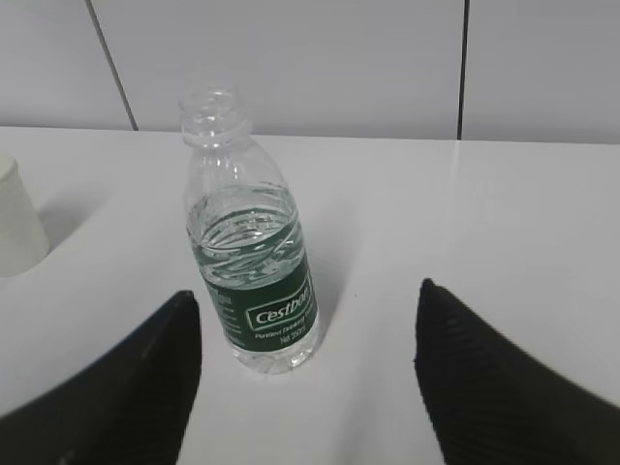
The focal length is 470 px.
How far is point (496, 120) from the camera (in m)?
0.488
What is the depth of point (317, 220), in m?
0.417
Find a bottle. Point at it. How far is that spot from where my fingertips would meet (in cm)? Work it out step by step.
Where the fingertips would meet: pixel (307, 314), depth ≈ 12.1 cm
Bottle: pixel (249, 243), depth ≈ 23.8 cm
Forward = object depth - fingertip depth = 23.8 - 12.1 = 11.7 cm
Right of the fingertips ≈ -3.0 cm
Down from the fingertips ≈ -1.1 cm
Total distance = √(forward² + right² + down²) = √(11.7² + (-3.0)² + (-1.1)²) = 12.1 cm
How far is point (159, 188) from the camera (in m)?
0.500
